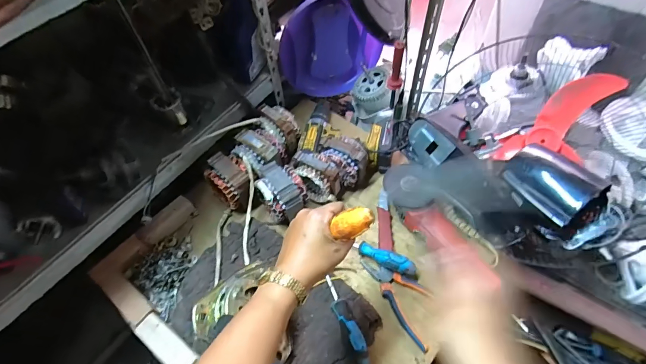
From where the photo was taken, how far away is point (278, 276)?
0.39 meters

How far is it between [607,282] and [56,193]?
3.816 feet

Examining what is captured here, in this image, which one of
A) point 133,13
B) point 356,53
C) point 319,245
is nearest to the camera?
point 319,245

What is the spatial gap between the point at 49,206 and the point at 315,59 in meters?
0.66

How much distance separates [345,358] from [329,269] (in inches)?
10.76

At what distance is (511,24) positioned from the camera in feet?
3.46

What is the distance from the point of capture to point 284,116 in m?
0.79

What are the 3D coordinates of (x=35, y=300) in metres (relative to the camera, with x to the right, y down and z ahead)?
(-0.521, 0.216, 0.637)

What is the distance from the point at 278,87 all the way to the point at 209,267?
1.634 ft

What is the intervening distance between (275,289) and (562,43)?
2.651ft

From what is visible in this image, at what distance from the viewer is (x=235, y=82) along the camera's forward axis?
32.41 inches

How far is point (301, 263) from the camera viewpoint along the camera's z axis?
39.2 cm

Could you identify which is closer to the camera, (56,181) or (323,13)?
(56,181)

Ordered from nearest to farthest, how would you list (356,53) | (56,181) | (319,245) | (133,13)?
(319,245)
(56,181)
(133,13)
(356,53)

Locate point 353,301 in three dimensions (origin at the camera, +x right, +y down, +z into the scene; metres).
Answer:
(0.055, 0.216, 0.634)

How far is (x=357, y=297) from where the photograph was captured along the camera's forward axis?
638 mm

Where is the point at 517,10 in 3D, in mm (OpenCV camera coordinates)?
(560, -494, 1026)

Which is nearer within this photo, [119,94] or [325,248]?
[325,248]

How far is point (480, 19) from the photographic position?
0.94m

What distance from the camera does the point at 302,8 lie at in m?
0.81

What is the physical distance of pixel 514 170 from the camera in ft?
2.10

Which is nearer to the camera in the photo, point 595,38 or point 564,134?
point 564,134

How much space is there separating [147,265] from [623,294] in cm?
98.2
